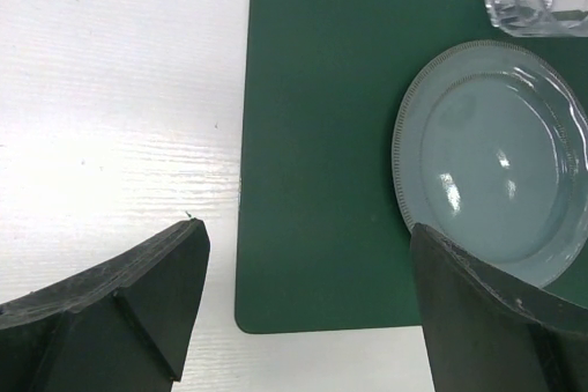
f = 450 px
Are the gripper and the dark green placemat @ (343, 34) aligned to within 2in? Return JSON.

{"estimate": false}

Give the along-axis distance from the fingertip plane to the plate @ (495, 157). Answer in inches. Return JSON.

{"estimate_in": 7.4}

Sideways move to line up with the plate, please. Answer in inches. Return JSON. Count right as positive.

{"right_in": 6.1}

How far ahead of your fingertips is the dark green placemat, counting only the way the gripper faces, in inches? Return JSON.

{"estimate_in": 9.5}

